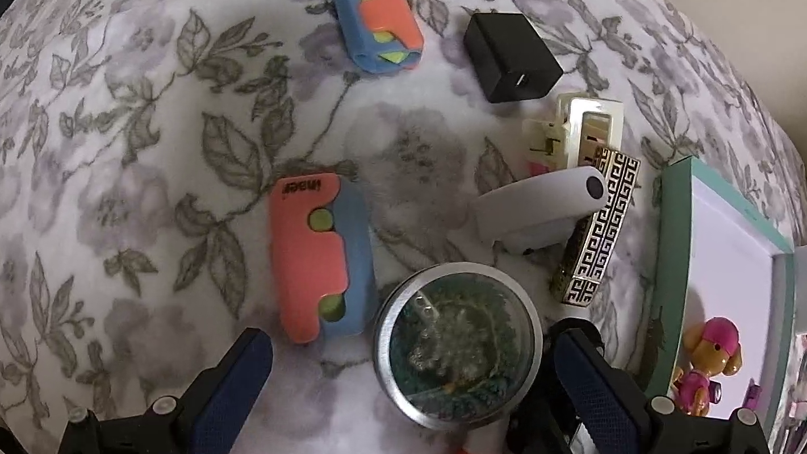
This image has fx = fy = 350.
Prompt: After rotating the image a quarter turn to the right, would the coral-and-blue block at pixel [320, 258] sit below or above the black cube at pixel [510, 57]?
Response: Above.

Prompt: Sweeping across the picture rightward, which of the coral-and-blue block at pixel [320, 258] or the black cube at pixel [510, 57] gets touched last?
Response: The black cube.

